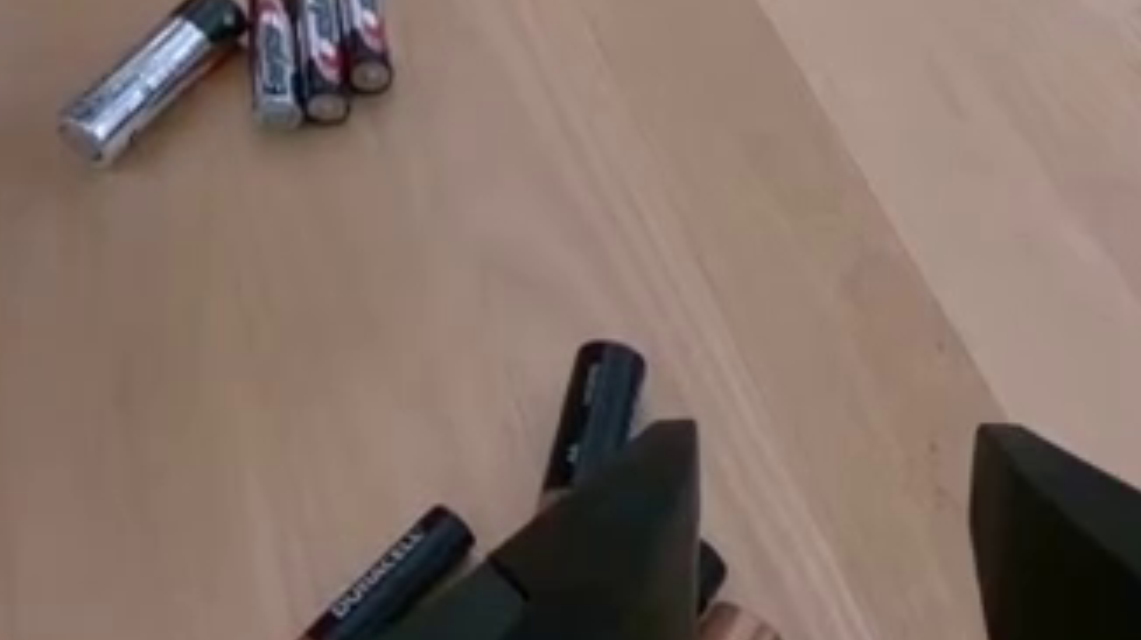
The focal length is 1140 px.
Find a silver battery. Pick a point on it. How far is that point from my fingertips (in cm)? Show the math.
Where the fingertips would meet: pixel (846, 461), depth: about 10.9 cm
Silver battery: pixel (152, 75), depth: about 24.7 cm
Ahead = object depth - fingertip depth = 24.7 - 10.9 = 13.8 cm
Right of the fingertips: about -13.7 cm
Down from the fingertips: about -6.0 cm
Total distance = sqrt(ahead^2 + right^2 + down^2) = sqrt(13.8^2 + (-13.7)^2 + (-6.0)^2) = 20.4 cm
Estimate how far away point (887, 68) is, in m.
0.294
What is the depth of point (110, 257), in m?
0.225
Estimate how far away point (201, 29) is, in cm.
25.6
